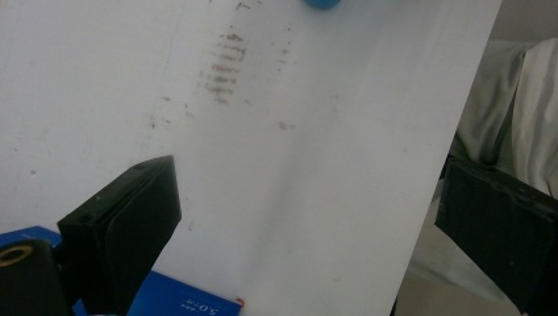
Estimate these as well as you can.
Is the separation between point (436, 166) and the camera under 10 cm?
No.
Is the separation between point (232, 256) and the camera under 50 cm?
Yes.
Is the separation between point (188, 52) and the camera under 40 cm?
Yes.
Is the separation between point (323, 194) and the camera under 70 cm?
Yes.
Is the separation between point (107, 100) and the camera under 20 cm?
No.
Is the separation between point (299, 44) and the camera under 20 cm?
No.
